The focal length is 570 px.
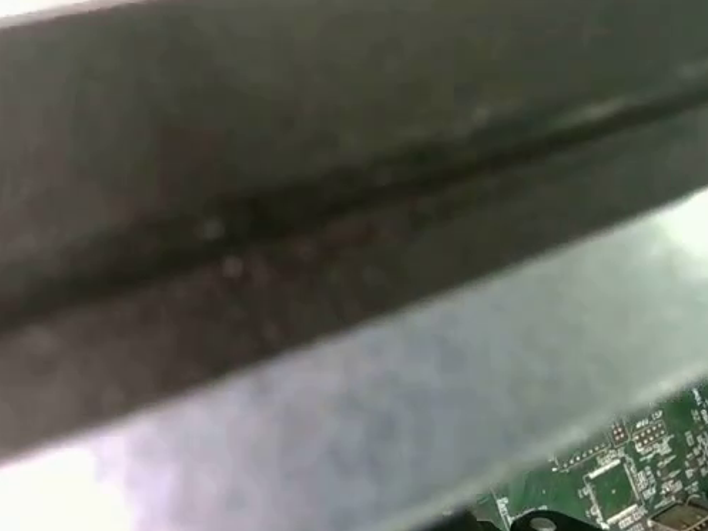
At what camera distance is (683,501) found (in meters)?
0.19

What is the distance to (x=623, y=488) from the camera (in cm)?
18.3

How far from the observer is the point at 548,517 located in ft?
0.46

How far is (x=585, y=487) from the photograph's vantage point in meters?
0.18

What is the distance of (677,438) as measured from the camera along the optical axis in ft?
0.62

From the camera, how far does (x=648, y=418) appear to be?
0.19 meters

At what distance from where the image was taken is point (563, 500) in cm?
17.7
